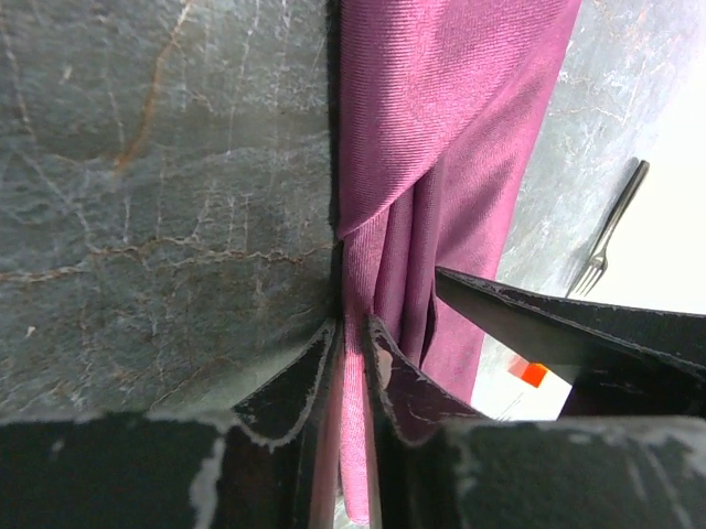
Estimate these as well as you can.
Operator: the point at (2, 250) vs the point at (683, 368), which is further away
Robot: the point at (683, 368)
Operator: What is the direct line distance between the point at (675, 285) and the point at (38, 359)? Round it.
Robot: 81 cm
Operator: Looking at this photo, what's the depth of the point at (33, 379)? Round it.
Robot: 8 cm
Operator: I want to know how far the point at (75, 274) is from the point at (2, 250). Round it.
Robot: 1 cm
